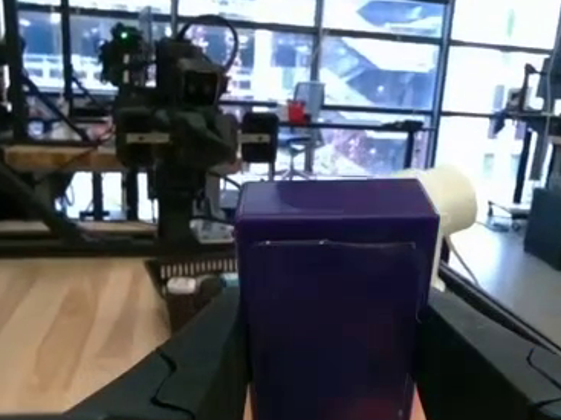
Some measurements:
Q1. What distance separates the dark purple block @ x=337, y=312 from the camera in meters? Reply in plain English.
A1. The estimated depth of the dark purple block @ x=337, y=312 from the camera is 0.10 metres.

Q2. What's the extra depth of point x=560, y=280 beyond point x=260, y=309 in meters? Reply in plain English.
A2. Along the optical axis, point x=560, y=280 lies beyond point x=260, y=309 by 2.86 metres.

Q3. Compare the depth of point x=220, y=264 and point x=323, y=37; which is closer to the camera? Reply in plain English.
A3. Between point x=220, y=264 and point x=323, y=37, the one closer to the camera is point x=220, y=264.

